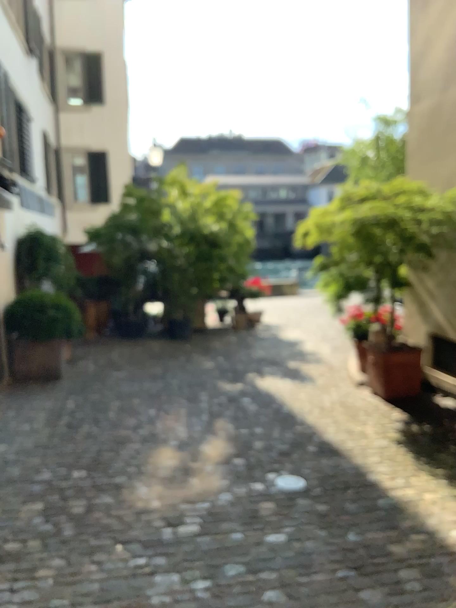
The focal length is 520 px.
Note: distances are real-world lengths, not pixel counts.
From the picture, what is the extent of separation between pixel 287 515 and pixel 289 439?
52.9 inches

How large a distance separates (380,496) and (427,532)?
0.44m

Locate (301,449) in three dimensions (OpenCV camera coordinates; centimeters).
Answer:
(57, 115, 405)

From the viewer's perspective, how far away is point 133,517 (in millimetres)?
2941

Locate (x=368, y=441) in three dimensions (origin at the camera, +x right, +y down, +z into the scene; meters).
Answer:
(1.11, 1.12, 4.13)

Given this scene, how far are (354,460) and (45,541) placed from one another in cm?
216

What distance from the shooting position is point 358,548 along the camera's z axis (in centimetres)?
261

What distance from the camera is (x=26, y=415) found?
194 inches

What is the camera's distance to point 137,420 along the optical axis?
483cm

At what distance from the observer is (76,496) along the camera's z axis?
127 inches

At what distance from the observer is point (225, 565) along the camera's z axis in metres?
2.46

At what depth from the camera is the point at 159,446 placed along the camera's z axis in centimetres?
413

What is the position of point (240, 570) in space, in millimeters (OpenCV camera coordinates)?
(51, 1259, 2424)

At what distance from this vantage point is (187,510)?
303 cm

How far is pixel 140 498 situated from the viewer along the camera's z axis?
3.19 m
